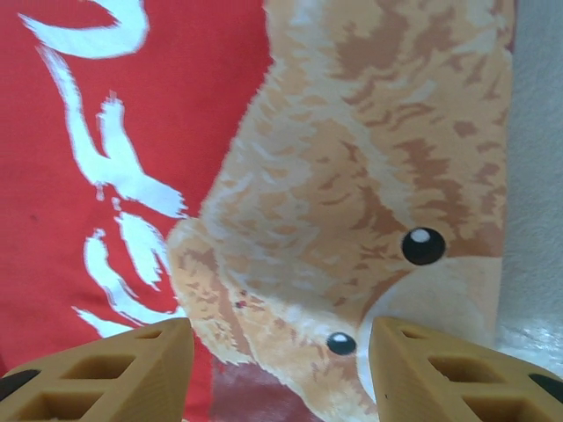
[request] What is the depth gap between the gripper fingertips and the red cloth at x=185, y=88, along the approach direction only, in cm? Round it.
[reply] 3 cm
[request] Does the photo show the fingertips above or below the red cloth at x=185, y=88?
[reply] below
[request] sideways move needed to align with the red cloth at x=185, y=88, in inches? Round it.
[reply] left by 1 in
